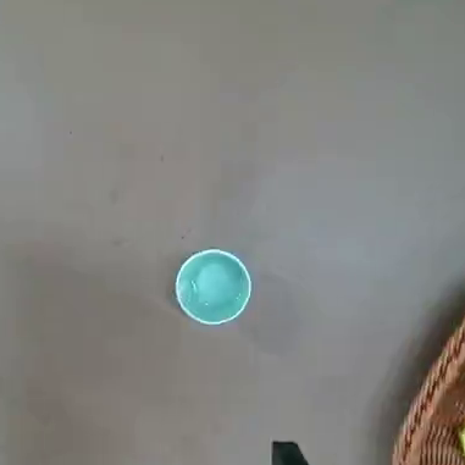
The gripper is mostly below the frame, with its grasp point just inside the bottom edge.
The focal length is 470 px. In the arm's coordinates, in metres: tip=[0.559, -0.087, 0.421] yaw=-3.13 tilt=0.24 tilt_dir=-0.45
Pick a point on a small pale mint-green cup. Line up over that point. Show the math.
Small pale mint-green cup: at (214, 281)
Spot straight below the gripper: (231, 321)
Gap right in the picture ≈ -0.019 m
Gap up in the picture ≈ 0.048 m
Picture right, in the arm's axes = (cos(yaw), sin(yaw)) = (cos(-3.13), sin(-3.13)) = (-1.000, -0.012)
Picture up, in the arm's axes = (-sin(yaw), cos(yaw)) = (0.012, -1.000)
Move = gap right × picture right + gap up × picture up = -0.019 × (-1.000, -0.012) + 0.048 × (0.012, -1.000) = (0.020, -0.048) m
New position = tip + move = (0.559, -0.087) + (0.020, -0.048) = (0.579, -0.135) m
Length of the move = √(0.020² + (-0.048)²) = 0.052 m
Lined up before moving (within 0.02 m)? 0.052 ≥ 0.02, so no
